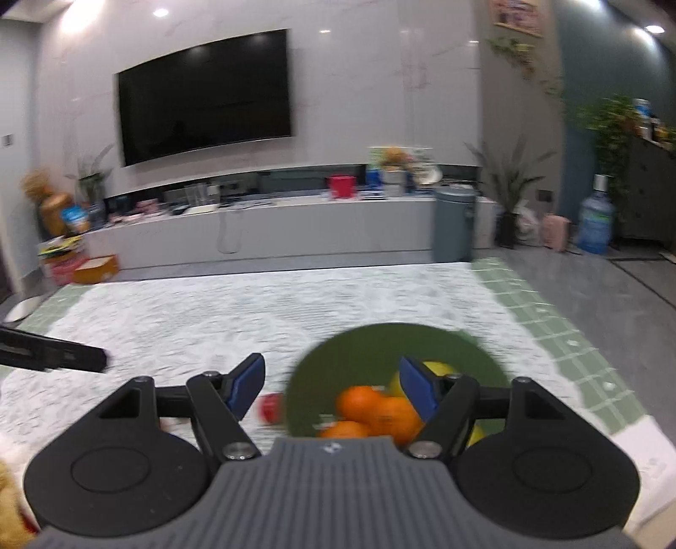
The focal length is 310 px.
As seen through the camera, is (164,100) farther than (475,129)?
No

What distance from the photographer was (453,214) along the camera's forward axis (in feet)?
5.02

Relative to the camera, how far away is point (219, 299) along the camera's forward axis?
56.2 centimetres

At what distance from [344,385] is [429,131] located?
6.304ft

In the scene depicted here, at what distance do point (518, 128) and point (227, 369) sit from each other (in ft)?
7.50

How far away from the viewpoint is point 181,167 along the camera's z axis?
6.035 ft

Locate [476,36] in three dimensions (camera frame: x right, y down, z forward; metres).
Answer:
(0.967, -1.674, 1.471)

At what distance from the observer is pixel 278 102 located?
1620 millimetres

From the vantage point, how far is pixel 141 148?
5.525 ft

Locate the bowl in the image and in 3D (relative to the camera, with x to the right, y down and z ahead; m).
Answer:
(359, 351), at (0.027, 0.067, 0.317)

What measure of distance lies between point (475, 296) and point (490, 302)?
0.102 ft

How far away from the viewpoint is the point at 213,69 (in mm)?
1494

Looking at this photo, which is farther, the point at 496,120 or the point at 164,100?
the point at 496,120

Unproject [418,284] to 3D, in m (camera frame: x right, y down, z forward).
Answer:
(0.158, 0.000, 0.572)

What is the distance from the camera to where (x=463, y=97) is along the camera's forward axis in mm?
1672

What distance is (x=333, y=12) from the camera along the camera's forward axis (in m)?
1.42

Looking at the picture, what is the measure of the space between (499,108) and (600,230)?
1135 mm

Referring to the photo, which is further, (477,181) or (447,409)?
(477,181)
